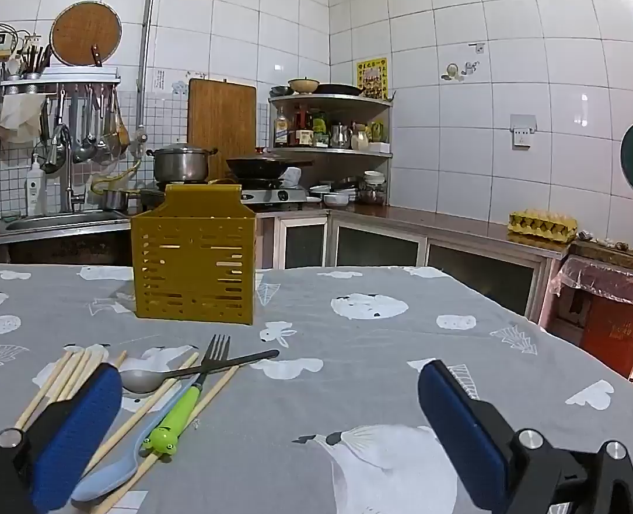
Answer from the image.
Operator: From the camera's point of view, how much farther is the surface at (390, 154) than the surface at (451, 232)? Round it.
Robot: About 0.8 m
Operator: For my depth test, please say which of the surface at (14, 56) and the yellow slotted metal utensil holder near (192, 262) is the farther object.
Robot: The surface at (14, 56)
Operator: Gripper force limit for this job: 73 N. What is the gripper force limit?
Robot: 73 N
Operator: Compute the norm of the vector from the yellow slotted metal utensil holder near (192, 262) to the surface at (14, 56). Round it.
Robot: About 1.6 m
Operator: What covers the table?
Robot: A grey patterned tablecloth
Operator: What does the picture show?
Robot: A gripper with blue-padded jaws is over a kitchen table that holds chopsticks, spoons, a fork and a yellow slotted holder, with a tiled kitchen behind.
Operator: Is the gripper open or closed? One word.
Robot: Open
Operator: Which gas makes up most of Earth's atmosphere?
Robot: Nitrogen
